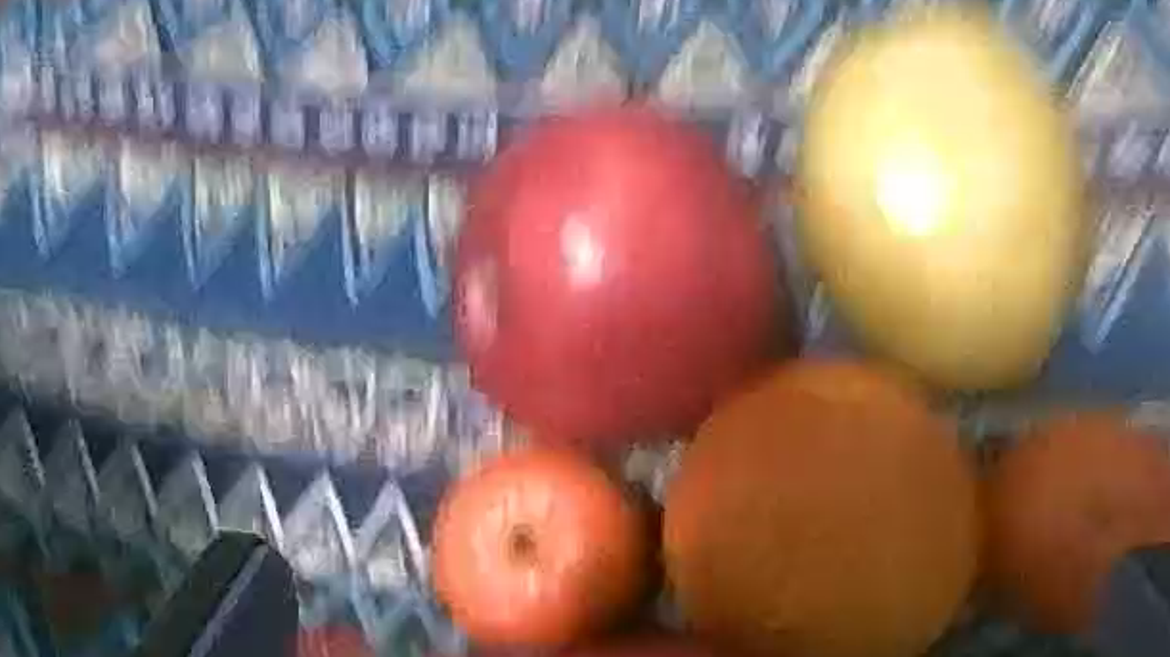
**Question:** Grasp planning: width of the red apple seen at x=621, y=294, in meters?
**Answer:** 0.068 meters

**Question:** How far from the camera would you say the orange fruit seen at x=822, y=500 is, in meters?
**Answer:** 0.212 meters

